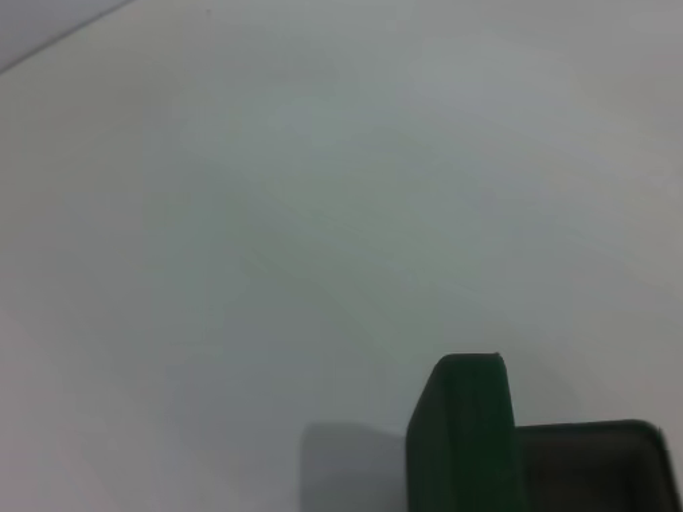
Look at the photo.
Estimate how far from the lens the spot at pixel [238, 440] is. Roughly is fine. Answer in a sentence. The depth of the spot at pixel [238, 440] is 27 cm.
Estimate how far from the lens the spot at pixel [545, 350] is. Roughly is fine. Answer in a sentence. The depth of the spot at pixel [545, 350] is 31 cm.
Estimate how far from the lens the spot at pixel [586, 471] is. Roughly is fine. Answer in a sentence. The depth of the spot at pixel [586, 471] is 28 cm.
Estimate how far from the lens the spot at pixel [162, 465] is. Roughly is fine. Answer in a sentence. The depth of the spot at pixel [162, 465] is 27 cm.
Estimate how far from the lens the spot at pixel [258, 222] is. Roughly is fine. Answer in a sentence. The depth of the spot at pixel [258, 222] is 32 cm.
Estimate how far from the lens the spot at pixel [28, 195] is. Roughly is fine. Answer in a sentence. The depth of the spot at pixel [28, 195] is 31 cm.
